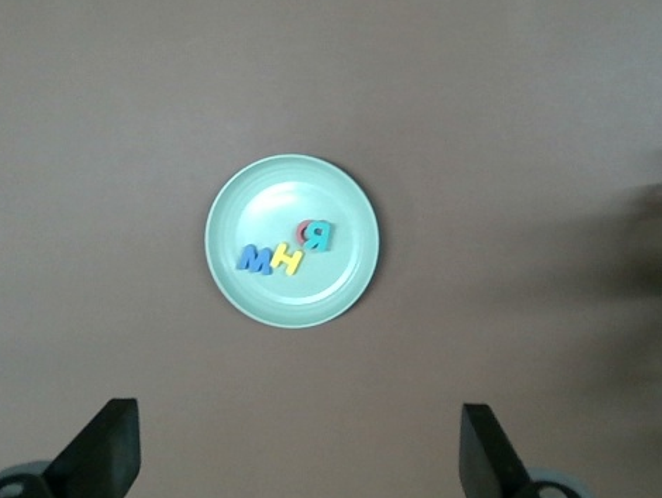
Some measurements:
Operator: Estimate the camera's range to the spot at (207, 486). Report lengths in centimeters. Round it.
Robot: 70
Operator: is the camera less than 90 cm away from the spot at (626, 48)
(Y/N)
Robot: Y.
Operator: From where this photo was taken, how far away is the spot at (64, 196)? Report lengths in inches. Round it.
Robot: 26
